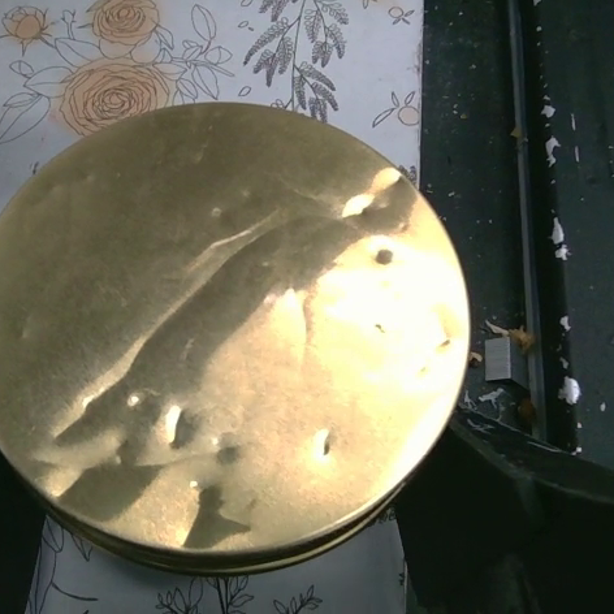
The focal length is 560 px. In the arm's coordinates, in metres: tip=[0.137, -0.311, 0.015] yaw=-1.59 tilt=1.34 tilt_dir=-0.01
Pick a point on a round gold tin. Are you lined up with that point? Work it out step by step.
Round gold tin: at (217, 305)
Spot straight below the gripper: (222, 378)
Offset right in the image ≈ 0.002 m
Offset up in the image ≈ -0.010 m, ignoring height (the point only appears above the landing spot because of the viewpoint)
Image right, in the arm's axes = (cos(yaw), sin(yaw)) = (cos(-1.59), sin(-1.59)) = (-0.019, -1.000)
Image up, in the arm's axes = (-sin(yaw), cos(yaw)) = (1.000, -0.019)
Move = offset right × image right + offset up × image up = 0.002 × (-0.019, -1.000) + (-0.010) × (1.000, -0.019) = (-0.010, -0.002) m
Goal = tip + move = (0.137, -0.311) + (-0.010, -0.002) = (0.127, -0.313) m
Distance to move = √((-0.010)² + (-0.002)²) = 0.010 m
Lined up (within 0.02 m)? 0.010 < 0.02, so yes
